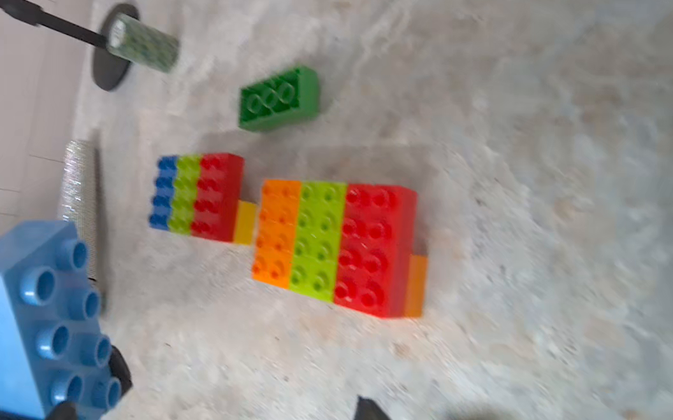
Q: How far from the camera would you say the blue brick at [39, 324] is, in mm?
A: 112
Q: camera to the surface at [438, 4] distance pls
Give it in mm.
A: 291
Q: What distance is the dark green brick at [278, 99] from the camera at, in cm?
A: 33.1
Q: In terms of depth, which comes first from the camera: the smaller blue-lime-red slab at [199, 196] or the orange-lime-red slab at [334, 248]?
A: orange-lime-red slab
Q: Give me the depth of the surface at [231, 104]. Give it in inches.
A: 15.7
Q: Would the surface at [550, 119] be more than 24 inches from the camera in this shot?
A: No.
